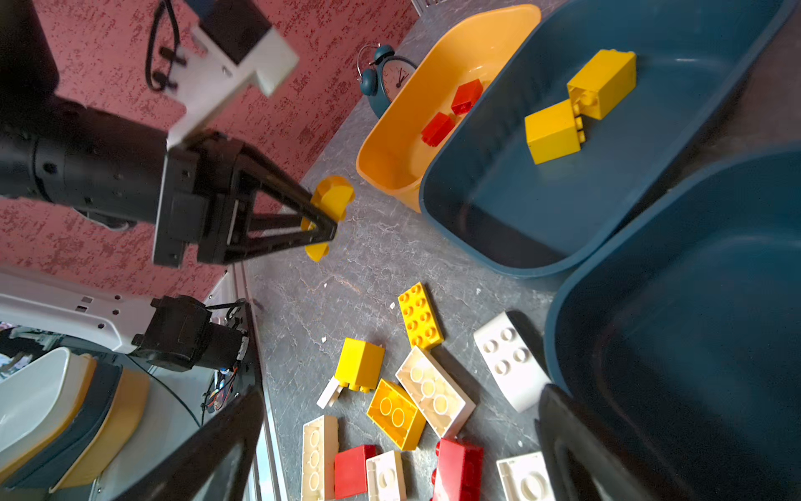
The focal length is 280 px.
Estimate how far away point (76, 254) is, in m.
0.572
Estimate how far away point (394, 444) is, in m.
0.253
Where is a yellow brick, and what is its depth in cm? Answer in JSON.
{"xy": [605, 80], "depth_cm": 23.9}
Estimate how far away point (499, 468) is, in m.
0.186
